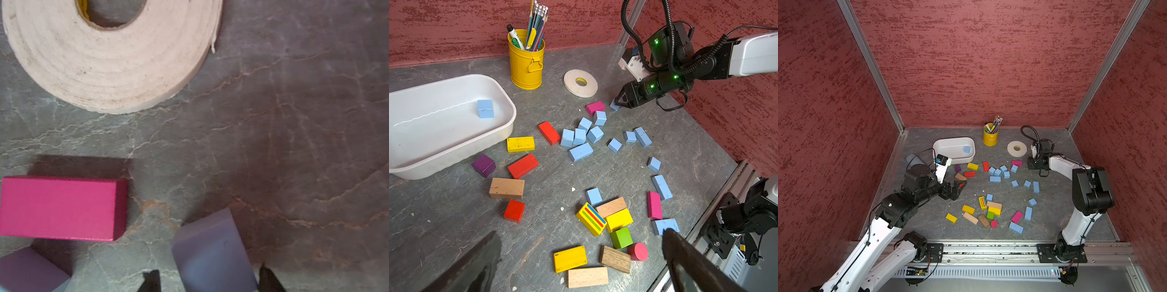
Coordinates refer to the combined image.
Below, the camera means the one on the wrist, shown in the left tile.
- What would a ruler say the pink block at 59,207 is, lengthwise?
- It measures roughly 63 mm.
